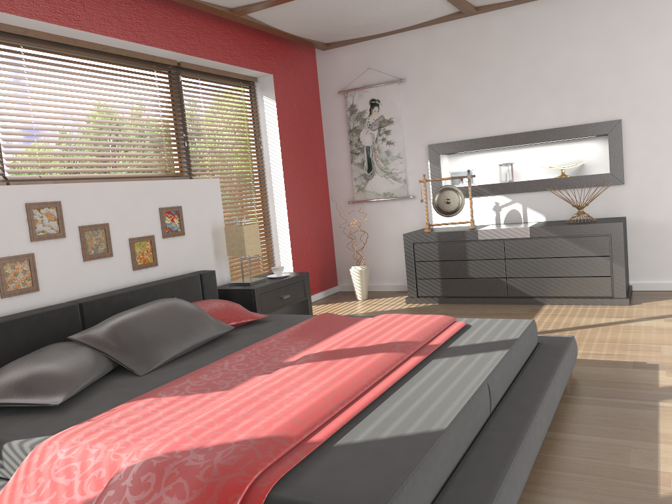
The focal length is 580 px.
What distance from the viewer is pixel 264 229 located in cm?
528

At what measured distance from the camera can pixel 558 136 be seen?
4.81m

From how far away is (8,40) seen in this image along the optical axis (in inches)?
129

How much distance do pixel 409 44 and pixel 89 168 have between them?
10.1 feet

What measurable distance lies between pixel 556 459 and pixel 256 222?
3674mm

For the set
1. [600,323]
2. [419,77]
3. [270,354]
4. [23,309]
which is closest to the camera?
[270,354]

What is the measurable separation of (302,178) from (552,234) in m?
2.31

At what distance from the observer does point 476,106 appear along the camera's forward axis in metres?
5.11

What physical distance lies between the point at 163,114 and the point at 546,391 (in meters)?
3.33

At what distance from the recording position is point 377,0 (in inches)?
163

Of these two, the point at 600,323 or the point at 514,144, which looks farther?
the point at 514,144

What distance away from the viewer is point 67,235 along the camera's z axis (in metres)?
3.20

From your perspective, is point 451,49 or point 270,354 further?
point 451,49

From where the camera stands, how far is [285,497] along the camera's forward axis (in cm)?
136

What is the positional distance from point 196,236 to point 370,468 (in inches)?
114

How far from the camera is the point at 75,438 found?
5.82 feet

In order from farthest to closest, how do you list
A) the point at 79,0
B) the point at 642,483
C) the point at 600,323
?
the point at 600,323, the point at 79,0, the point at 642,483

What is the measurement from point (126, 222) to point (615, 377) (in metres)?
2.83

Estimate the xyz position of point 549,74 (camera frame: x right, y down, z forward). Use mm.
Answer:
(1760, -1462, 4794)

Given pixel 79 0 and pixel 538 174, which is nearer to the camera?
pixel 79 0

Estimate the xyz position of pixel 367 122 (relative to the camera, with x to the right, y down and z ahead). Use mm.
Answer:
(307, -1249, 5608)

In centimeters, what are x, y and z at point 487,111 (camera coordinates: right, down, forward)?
(132, -123, 507)

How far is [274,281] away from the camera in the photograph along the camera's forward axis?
4152 millimetres
